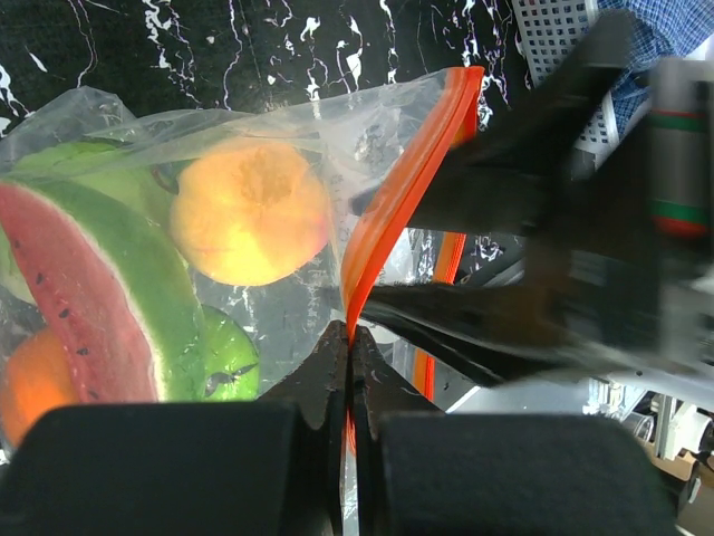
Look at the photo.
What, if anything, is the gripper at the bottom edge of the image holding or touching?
The orange edge of a clear plastic bag.
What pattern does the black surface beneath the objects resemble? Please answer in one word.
Marble
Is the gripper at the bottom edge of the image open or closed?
The gripper is closed.
Relative to the camera, is the point at <401, 289> nearer than the point at <358, 256>? (yes/no)
No.
Depth to the zip-top bag located at <279, 113>, please. No need to be exact.
Around 33 centimeters.
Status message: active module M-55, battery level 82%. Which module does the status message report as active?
Module M-55
Range to the point at <524, 91>? No need to be exact.
Around 51 centimeters.
